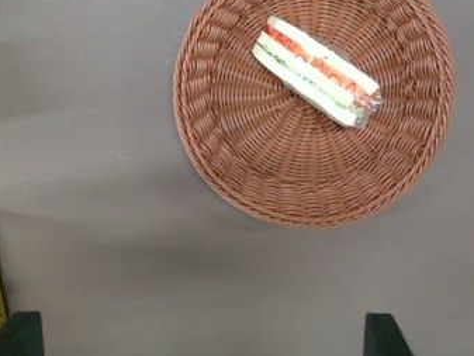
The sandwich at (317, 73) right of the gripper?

yes

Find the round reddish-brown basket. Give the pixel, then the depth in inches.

(218, 155), 24in

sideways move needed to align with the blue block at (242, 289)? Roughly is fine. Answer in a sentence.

I can't tell, because I don't see any blue block.

